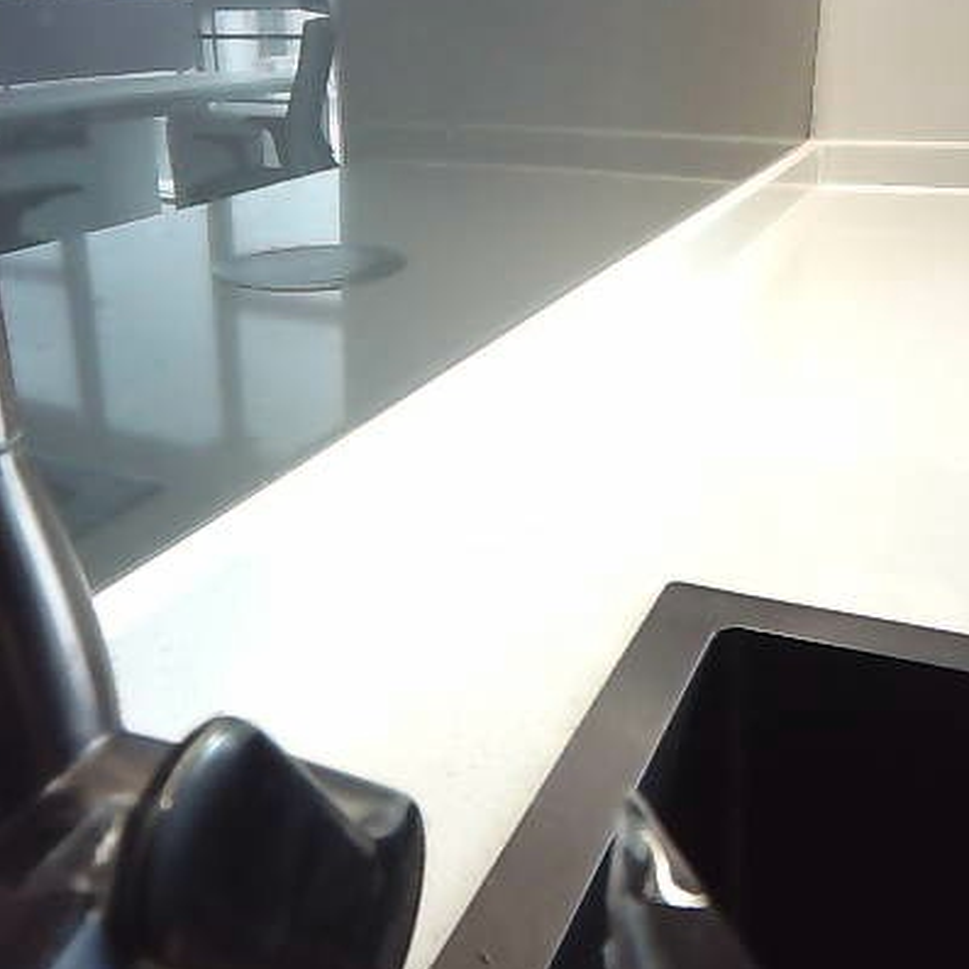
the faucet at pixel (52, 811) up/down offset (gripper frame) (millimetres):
down by 64
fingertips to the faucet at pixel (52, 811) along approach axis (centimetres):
5.8
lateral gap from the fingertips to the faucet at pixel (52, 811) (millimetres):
left by 61
